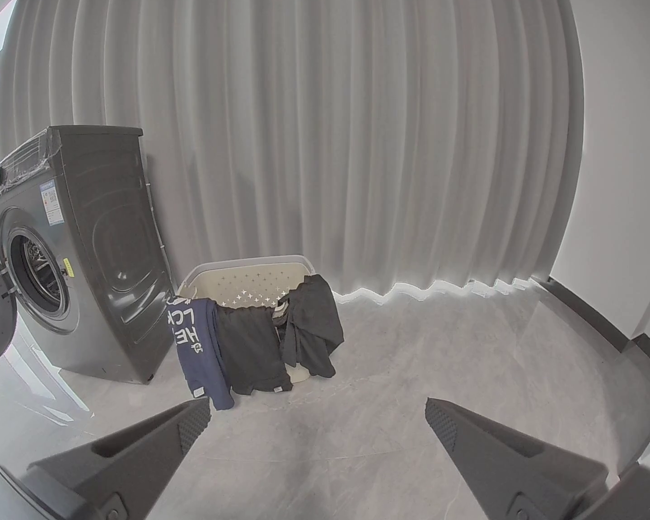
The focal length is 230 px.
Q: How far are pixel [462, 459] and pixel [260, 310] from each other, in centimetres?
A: roughly 52.9 centimetres
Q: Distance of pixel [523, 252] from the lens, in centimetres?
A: Looks like 113.7 centimetres.
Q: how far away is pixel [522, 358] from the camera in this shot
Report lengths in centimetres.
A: Looks like 75.7 centimetres.
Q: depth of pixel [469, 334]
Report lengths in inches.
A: I'd say 35.9 inches.
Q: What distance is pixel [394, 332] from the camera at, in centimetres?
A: Looks like 94.7 centimetres.
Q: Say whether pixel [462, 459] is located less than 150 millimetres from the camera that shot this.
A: yes
